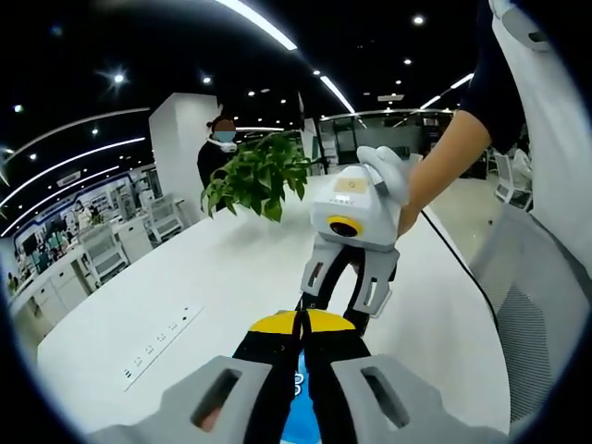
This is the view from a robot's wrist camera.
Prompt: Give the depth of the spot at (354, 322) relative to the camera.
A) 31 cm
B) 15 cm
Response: B

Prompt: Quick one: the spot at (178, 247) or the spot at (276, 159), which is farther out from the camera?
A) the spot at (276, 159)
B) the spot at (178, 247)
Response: B

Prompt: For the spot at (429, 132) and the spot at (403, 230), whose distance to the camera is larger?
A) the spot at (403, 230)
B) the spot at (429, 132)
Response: B

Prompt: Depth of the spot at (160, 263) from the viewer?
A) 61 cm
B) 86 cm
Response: A

